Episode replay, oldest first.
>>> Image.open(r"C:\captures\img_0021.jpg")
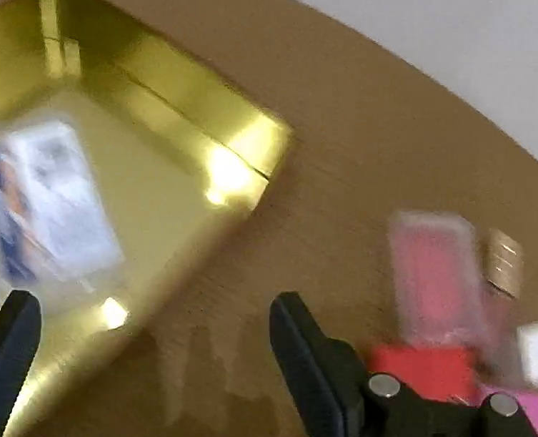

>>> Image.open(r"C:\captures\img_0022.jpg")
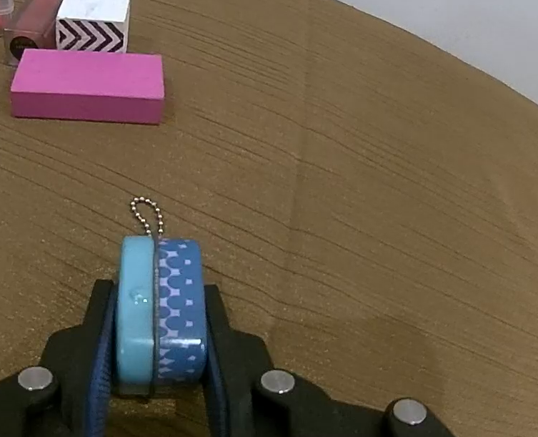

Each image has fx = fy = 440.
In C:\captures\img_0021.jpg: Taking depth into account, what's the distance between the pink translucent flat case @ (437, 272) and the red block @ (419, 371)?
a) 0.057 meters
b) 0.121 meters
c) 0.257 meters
a
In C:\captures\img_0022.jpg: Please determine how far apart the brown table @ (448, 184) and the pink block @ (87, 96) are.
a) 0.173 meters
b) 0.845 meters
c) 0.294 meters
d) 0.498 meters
a
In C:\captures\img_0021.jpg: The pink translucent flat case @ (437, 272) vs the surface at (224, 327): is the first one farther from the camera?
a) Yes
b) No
a
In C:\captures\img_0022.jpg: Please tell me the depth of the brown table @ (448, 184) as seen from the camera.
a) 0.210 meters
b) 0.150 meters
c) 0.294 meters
a
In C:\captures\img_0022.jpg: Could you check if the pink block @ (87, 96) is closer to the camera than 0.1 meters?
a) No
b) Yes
a
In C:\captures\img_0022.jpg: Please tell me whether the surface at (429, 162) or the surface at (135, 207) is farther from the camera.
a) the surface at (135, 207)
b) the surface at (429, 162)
b
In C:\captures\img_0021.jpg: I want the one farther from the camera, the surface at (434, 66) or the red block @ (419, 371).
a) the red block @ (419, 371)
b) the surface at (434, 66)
b
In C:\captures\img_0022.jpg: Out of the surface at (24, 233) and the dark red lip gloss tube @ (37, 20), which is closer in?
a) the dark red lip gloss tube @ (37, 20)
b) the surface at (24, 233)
b
